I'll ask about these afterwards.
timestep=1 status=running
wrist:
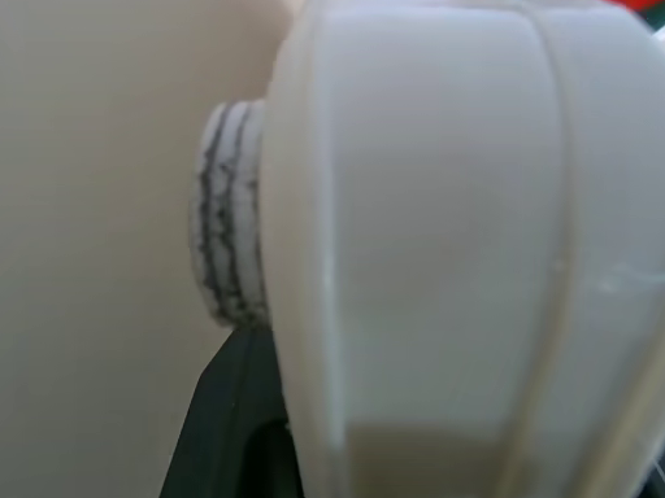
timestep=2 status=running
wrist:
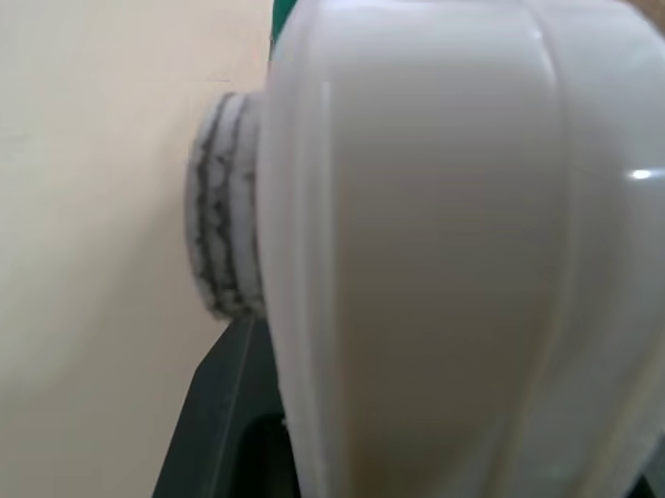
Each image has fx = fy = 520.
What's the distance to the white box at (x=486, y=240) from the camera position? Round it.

6 cm.

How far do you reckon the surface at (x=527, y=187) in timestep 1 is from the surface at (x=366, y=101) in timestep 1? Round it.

2 cm.

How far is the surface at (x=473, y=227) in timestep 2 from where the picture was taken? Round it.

6 cm.

